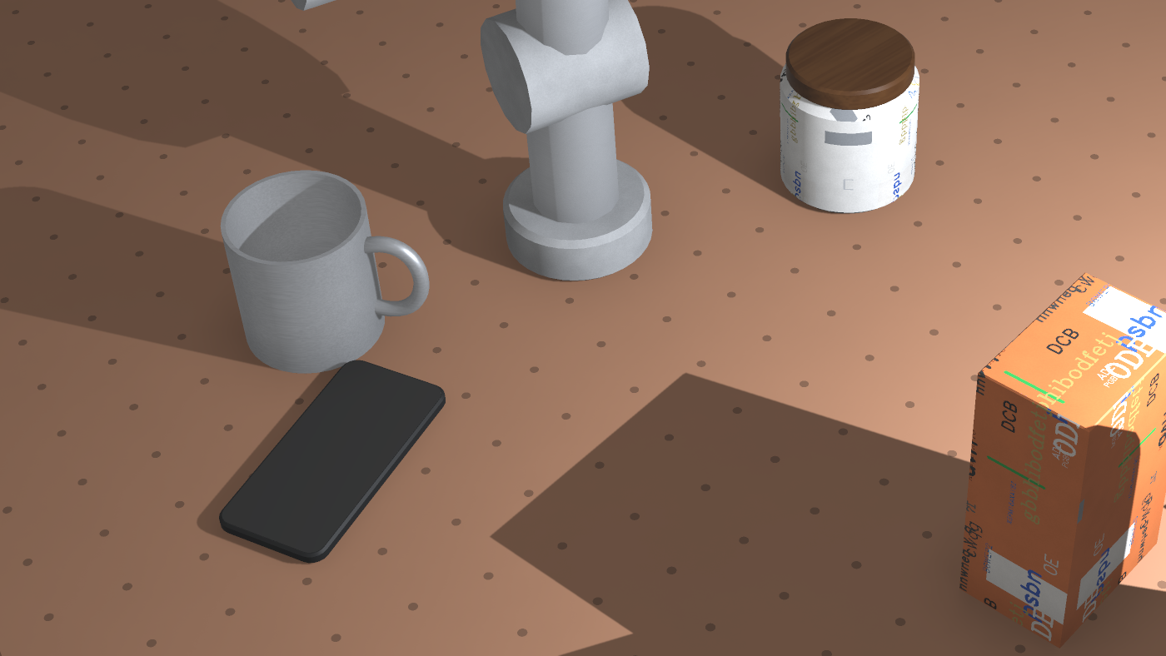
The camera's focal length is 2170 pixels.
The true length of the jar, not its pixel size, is 0.13 m.
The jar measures 0.09 m across.
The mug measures 0.13 m across.
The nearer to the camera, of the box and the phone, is the box.
